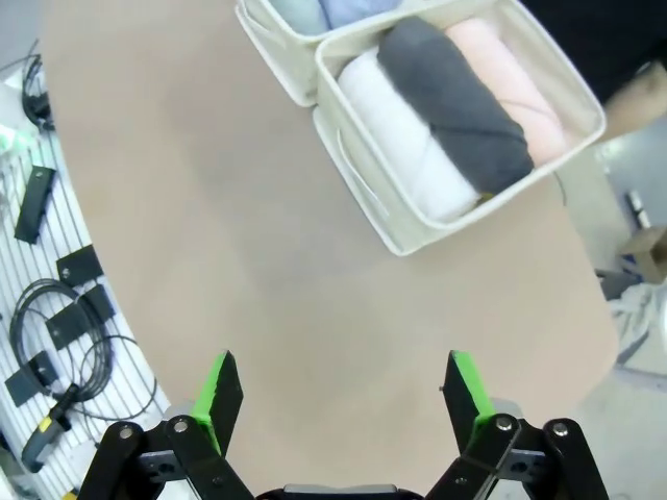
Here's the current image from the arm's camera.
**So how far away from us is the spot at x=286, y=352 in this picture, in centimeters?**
43.6

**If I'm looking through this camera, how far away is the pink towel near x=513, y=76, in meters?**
0.405

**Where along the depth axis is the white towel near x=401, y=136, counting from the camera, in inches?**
15.4

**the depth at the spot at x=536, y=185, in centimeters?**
47.6

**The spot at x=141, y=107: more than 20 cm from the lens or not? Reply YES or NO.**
YES

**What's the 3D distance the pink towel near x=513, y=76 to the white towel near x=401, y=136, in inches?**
7.2

